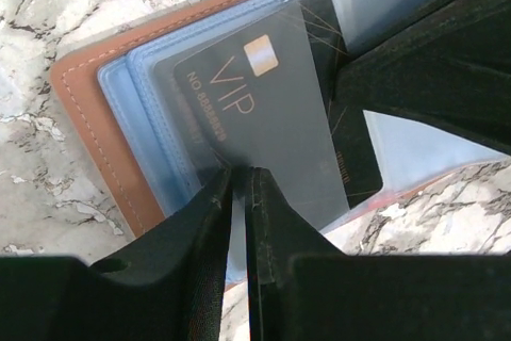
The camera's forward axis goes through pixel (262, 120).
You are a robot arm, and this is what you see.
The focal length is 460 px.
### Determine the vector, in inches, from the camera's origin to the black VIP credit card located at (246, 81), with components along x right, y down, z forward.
(-0.2, -0.5, 5.7)

